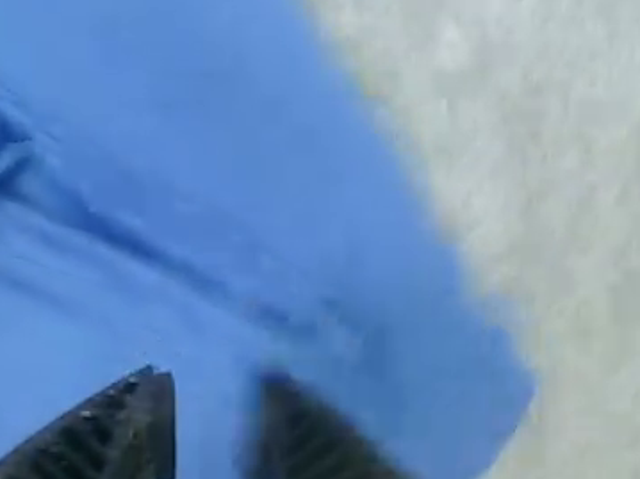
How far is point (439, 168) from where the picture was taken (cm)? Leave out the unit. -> 19.6
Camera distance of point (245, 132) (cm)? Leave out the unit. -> 17.8
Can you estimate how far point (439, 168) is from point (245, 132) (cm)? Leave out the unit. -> 4.8
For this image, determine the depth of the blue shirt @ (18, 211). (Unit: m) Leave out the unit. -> 0.163
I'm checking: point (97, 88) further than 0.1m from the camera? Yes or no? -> Yes.
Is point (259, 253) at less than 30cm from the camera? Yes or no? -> Yes.
